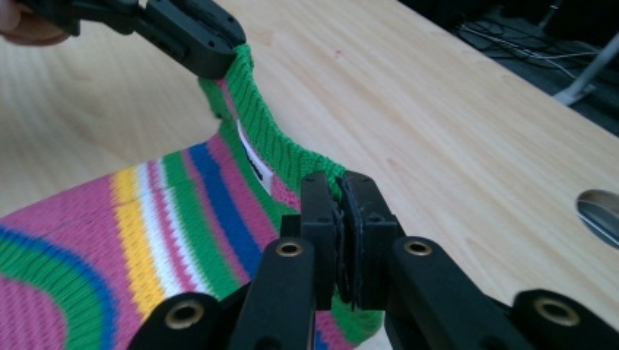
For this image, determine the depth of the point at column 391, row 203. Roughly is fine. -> 22 cm.
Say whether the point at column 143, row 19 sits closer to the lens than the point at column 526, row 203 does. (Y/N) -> Y.
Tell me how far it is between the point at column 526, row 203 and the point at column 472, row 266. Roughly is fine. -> 7 cm.
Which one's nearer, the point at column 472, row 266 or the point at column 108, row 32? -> The point at column 472, row 266.
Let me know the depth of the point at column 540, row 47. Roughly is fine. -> 154 cm.
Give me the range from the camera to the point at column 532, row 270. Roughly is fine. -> 19 cm.
